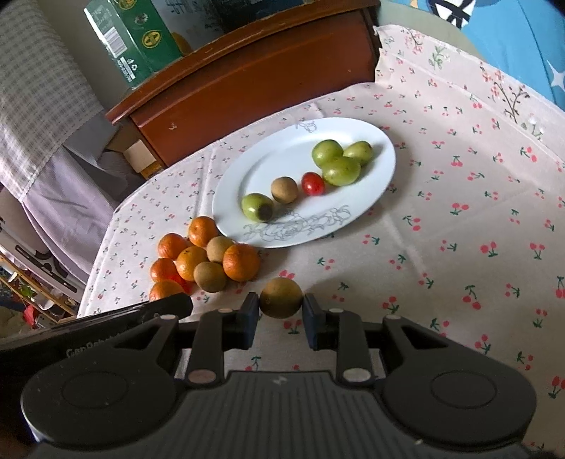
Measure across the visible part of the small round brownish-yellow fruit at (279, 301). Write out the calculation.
Physical size ≈ 2.3 cm
Edge pixels: (275, 318), (286, 278)
Size in the image = √((286 - 275)² + (318 - 278)²) = 41 px
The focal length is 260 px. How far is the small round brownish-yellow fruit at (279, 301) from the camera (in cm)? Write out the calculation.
Distance = focal length · physical size / size in the image = 260 · 2.3 / 41 = 14.6 cm
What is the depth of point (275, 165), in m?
0.306
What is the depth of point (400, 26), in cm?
23.8
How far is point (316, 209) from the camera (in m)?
0.233
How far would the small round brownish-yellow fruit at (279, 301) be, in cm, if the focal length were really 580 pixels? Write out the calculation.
Distance = focal length · physical size / size in the image = 580 · 2.3 / 41 = 32.5 cm
